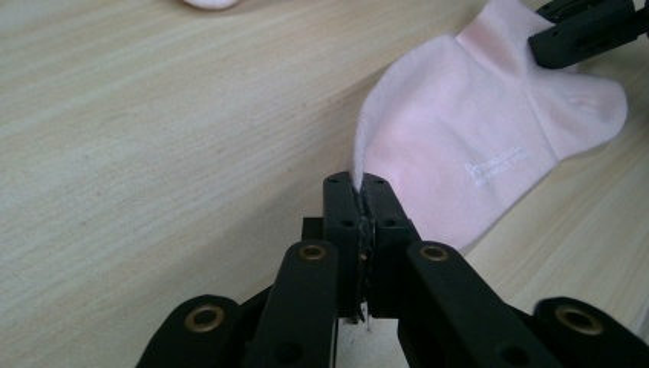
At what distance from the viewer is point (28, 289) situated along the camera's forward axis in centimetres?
9.1

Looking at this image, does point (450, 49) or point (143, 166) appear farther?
point (450, 49)

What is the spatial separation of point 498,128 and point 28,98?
181 millimetres

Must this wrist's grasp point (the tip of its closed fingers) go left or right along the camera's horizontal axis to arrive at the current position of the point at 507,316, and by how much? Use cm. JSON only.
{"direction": "right", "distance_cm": 2.0}

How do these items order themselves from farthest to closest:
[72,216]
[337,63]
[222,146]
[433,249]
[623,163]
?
[623,163]
[337,63]
[222,146]
[72,216]
[433,249]

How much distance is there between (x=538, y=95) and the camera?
0.168 meters

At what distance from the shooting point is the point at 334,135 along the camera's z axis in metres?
0.134

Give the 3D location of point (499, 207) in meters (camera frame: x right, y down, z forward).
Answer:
(0.072, 0.010, 0.137)

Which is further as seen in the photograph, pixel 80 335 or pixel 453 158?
pixel 453 158

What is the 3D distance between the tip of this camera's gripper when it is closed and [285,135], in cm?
3.9

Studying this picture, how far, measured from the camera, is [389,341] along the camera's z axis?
0.360 feet

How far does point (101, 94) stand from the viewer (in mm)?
114

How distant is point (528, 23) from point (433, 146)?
10.7 cm

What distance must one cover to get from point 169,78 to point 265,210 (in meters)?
0.061

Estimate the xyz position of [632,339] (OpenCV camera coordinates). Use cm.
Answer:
(4.9, 2.5, 5.2)

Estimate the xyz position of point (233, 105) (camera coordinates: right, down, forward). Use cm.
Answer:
(-3.5, -3.0, 12.6)

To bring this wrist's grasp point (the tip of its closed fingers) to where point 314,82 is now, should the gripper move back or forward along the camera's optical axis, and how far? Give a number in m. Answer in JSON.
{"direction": "forward", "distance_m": 0.027}

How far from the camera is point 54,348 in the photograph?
8.8 cm

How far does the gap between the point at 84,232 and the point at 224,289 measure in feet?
0.147

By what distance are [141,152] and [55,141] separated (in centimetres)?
2.5

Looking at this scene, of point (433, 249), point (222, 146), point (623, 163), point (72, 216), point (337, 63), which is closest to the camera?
point (433, 249)

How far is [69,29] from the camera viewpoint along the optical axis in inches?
4.67

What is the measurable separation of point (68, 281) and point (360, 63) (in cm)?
13.4

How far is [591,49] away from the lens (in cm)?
16.2

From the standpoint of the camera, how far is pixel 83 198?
102 mm

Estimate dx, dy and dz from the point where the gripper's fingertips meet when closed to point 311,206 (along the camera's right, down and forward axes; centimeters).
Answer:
(-1.4, 0.0, 0.7)

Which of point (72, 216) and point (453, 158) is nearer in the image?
point (72, 216)
